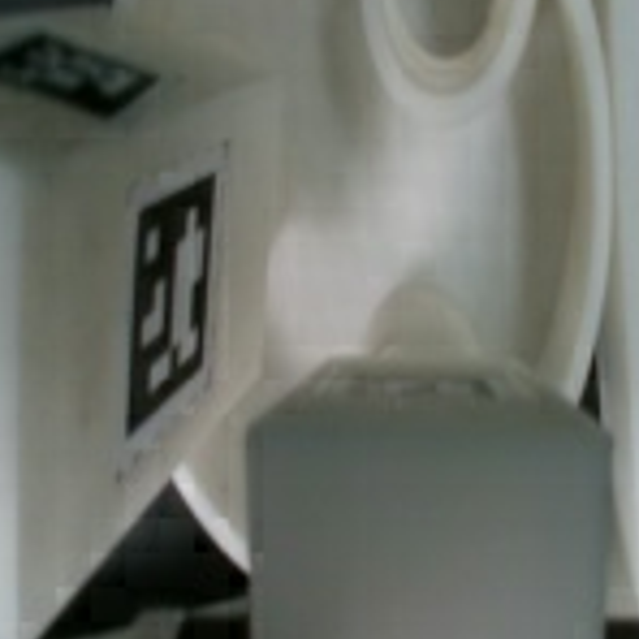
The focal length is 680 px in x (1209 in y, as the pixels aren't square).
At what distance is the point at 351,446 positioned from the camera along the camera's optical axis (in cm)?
7.0

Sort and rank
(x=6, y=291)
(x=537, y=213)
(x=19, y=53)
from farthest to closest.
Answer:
1. (x=537, y=213)
2. (x=19, y=53)
3. (x=6, y=291)

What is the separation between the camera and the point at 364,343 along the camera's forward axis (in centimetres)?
16.2

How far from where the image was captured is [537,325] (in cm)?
15.4

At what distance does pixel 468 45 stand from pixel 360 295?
4.1cm

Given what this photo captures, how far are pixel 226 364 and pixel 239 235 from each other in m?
0.014

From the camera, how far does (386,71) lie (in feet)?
0.432

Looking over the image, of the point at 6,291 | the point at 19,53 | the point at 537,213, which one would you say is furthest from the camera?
the point at 537,213

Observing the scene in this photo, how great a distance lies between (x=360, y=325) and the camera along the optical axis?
0.532ft

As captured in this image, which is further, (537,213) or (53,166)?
(537,213)

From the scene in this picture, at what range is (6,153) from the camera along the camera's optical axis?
8.2cm

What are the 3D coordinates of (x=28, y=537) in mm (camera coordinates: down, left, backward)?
(15, 36, -88)

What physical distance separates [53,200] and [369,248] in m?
0.085

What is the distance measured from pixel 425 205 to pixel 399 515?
9.0cm

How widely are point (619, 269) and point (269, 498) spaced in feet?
0.291

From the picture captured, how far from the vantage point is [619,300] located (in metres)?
0.132

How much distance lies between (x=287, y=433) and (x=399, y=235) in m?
0.090

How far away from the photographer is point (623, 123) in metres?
0.124

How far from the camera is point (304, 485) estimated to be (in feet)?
0.232

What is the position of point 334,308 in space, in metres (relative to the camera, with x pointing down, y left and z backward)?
(-0.001, -0.004, -0.163)

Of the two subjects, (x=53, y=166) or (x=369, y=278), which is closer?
(x=53, y=166)

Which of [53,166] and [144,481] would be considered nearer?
[53,166]

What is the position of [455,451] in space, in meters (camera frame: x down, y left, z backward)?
(0.008, -0.014, -0.069)
